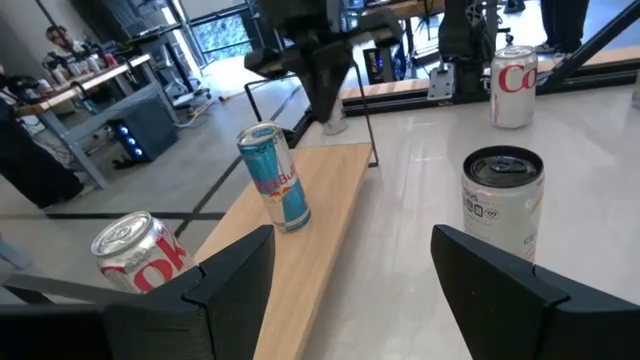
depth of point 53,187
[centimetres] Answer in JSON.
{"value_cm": 285.6}
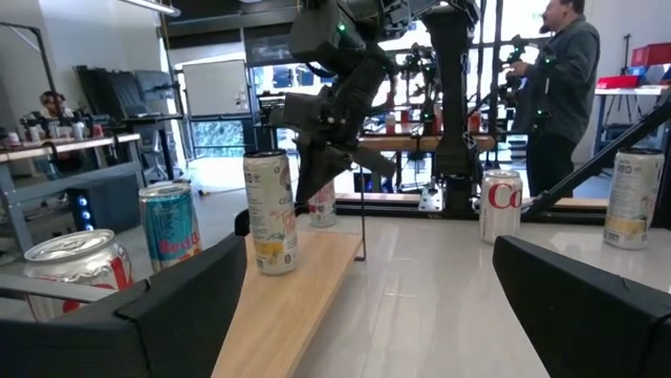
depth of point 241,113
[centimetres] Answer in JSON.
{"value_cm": 411.5}
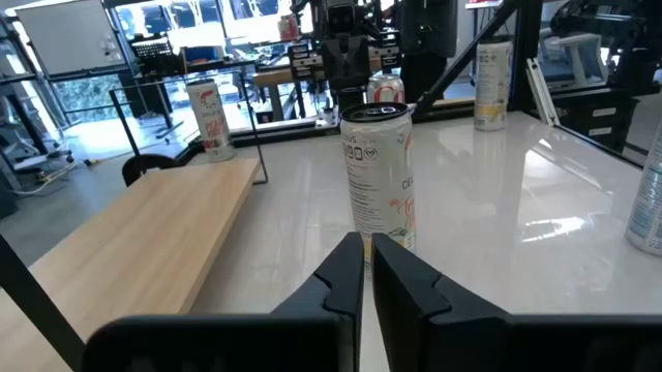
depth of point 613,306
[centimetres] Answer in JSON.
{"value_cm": 27.6}
